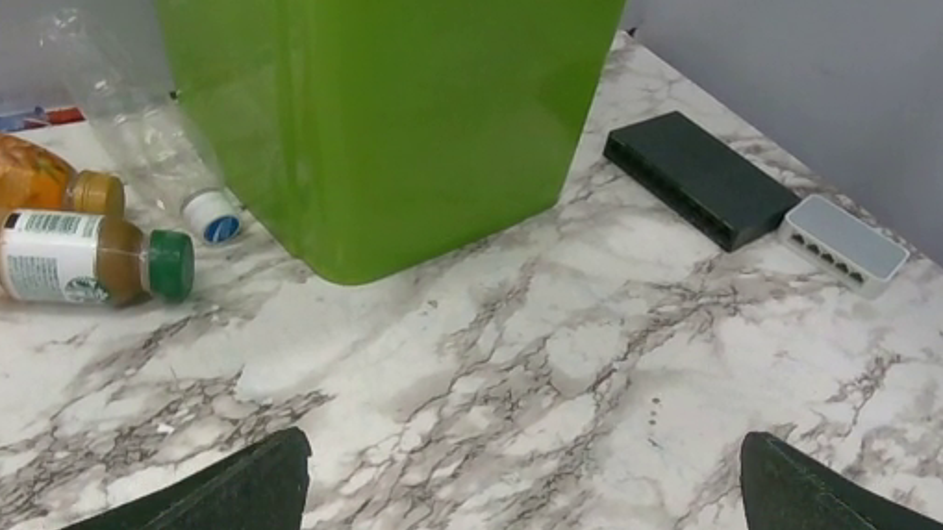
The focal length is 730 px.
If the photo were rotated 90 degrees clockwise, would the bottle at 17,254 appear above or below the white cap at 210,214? Above.
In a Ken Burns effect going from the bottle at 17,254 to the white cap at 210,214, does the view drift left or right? Right.
